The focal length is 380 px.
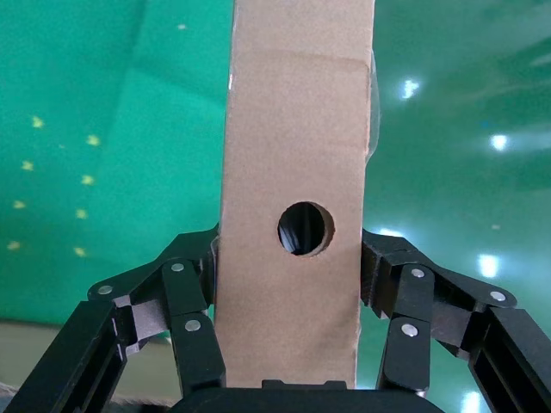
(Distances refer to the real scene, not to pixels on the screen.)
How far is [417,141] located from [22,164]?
0.666m

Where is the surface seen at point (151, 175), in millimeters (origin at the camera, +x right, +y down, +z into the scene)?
(-180, -46, 540)

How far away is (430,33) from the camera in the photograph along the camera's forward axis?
0.768m

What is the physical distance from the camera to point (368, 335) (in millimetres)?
678

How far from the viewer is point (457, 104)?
787mm

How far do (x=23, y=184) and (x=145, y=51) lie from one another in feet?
0.826

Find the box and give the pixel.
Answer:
(297,171)

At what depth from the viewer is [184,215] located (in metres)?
0.556

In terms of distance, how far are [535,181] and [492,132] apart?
0.169 metres

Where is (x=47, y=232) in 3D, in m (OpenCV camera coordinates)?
(-0.302, 0.035, 0.484)

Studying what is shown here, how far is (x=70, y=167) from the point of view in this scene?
0.498 metres

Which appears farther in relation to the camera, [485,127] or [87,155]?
[485,127]

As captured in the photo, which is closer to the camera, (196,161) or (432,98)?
(196,161)

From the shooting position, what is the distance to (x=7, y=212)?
1.529 ft

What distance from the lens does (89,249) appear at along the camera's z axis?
1.648 feet

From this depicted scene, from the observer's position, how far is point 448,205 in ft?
2.499

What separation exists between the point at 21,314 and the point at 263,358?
47.2 centimetres
